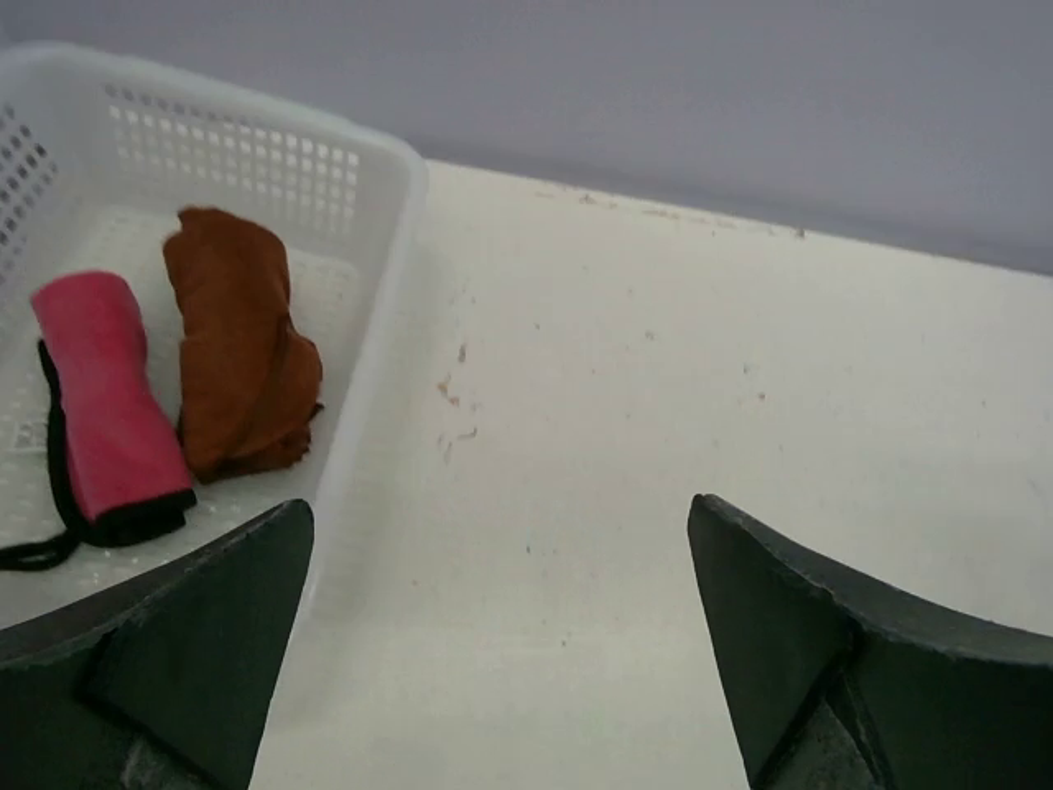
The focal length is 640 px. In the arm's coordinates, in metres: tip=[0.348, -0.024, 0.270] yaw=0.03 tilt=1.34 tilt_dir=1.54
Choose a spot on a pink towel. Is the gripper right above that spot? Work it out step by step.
Pink towel: at (122, 489)
Where the gripper would land: (410, 649)
Offset right in the image ≈ -0.159 m
Offset up in the image ≈ 0.068 m
Image right, in the arm's axes = (cos(yaw), sin(yaw)) = (cos(0.03), sin(0.03)) = (1.000, 0.030)
Image up, in the arm's axes = (-sin(yaw), cos(yaw)) = (-0.030, 1.000)
Move = offset right × image right + offset up × image up = -0.159 × (1.000, 0.030) + 0.068 × (-0.030, 1.000) = (-0.161, 0.063) m
Goal = tip + move = (0.348, -0.024) + (-0.161, 0.063) = (0.187, 0.039) m
Length of the move = √((-0.161)² + 0.063²) = 0.173 m
Lined up (within 0.02 m)? 0.173 ≥ 0.02, so no
